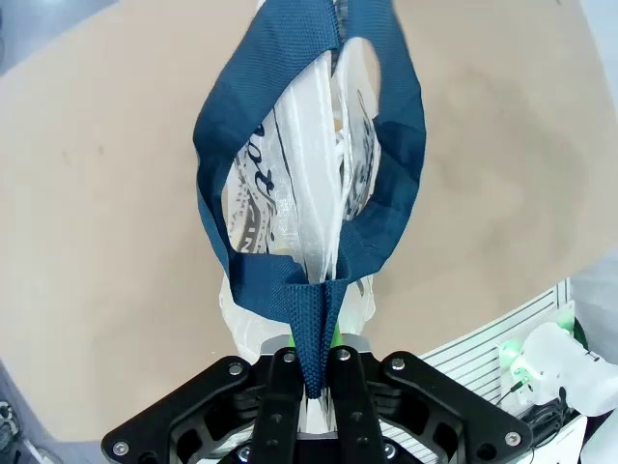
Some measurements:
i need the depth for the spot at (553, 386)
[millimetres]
From where the picture was taken, the spot at (553, 386) is about 542 mm away.
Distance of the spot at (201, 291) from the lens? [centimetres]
The camera is separated from the spot at (201, 291) by 42.3 cm.
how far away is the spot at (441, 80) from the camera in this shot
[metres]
The camera is separated from the spot at (441, 80) by 0.399 m.
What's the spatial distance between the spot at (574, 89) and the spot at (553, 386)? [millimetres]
The distance separating the spot at (574, 89) and the spot at (553, 386) is roughly 561 mm.
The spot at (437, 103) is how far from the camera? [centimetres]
The camera sees the spot at (437, 103) at a depth of 40.4 cm.
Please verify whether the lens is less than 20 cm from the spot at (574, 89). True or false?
False
